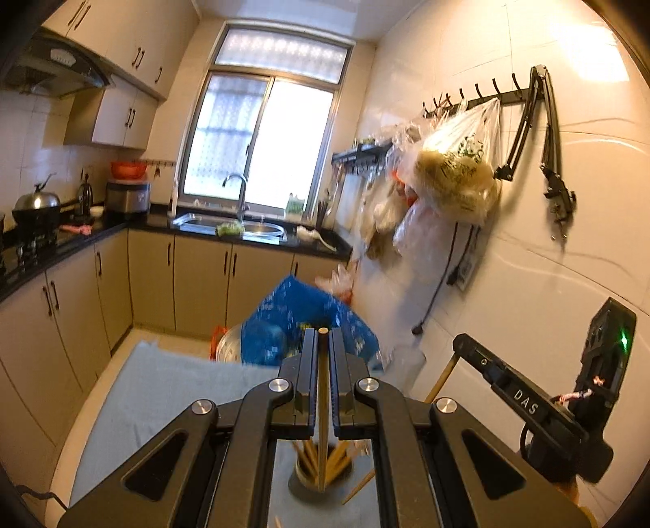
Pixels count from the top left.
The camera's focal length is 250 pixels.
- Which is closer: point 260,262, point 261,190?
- Point 260,262 is closer.
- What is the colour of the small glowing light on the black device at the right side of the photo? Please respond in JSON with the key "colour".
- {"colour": "green"}
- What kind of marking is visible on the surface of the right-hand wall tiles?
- The tiles bear faint, marble-like veins.
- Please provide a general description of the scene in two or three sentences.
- The photo shows a kitchen with pale cabinets, a dark countertop and a sink beneath a window. Plastic bags hang from a row of hooks on the right-hand wall, and a cloth-covered table stands in front of the counter. The dark jaws of a gripper extend into view from the bottom, above a container of wooden sticks.
